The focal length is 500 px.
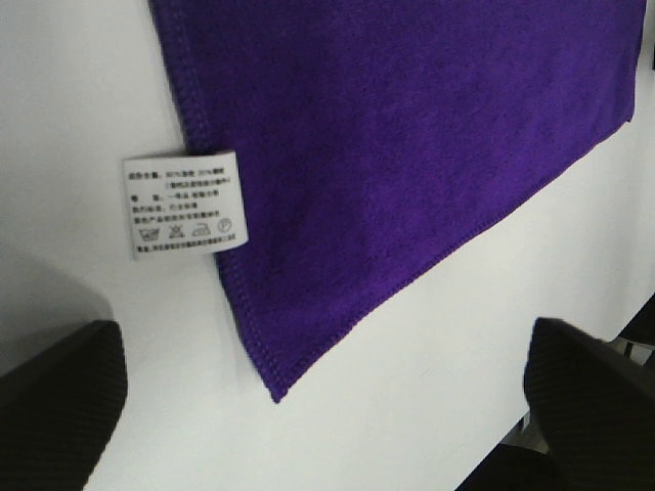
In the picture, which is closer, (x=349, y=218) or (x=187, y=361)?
(x=187, y=361)

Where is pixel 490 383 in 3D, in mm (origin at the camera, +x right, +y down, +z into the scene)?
(91, 88, 279)

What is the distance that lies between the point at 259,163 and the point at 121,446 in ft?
0.267

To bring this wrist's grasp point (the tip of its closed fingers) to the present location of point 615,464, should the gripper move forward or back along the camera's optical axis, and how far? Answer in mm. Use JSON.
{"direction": "back", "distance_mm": 31}

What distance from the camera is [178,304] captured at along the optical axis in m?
0.133

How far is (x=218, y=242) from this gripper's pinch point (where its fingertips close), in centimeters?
3.9

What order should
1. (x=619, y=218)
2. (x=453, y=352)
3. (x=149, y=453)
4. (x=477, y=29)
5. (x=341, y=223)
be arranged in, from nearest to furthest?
(x=149, y=453) → (x=341, y=223) → (x=477, y=29) → (x=453, y=352) → (x=619, y=218)

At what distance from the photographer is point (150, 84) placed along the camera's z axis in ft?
0.381

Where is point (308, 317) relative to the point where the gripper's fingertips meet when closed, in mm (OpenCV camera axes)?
(-6, -1, 44)

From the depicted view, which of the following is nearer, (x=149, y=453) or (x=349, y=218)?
(x=149, y=453)

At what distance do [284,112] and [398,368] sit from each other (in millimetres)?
124

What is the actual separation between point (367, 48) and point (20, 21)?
3.79 inches

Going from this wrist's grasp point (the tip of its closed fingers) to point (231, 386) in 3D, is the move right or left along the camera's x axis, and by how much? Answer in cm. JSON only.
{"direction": "left", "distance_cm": 2.8}

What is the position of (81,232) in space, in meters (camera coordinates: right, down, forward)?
(-0.054, 0.002, 0.112)

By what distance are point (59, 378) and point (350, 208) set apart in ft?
0.329

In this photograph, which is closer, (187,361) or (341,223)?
(187,361)

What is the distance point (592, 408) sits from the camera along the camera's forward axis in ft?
0.316

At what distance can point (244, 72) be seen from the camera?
0.428ft

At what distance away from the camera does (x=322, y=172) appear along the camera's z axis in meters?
0.157

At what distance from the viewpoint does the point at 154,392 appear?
0.133m

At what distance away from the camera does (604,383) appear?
0.303 feet

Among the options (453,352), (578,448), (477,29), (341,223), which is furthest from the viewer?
(453,352)

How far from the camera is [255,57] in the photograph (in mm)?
132

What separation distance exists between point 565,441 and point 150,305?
99 millimetres

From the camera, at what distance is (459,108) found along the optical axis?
202 millimetres

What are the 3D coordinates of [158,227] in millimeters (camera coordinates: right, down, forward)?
(-41, 1, 123)

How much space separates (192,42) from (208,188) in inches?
1.35
